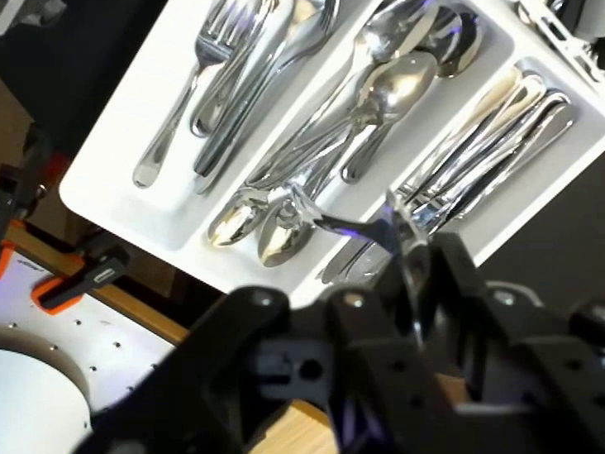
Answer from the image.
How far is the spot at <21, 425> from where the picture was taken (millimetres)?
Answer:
Roughly 488 mm.
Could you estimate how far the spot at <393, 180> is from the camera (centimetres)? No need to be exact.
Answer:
Approximately 43 cm.
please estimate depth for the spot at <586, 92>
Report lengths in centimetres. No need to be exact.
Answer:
About 39 cm.
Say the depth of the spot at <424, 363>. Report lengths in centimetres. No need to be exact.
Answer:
10 cm.
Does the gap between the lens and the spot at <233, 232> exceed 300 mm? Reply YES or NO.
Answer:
YES
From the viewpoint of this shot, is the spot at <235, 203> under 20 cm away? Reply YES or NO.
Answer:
NO
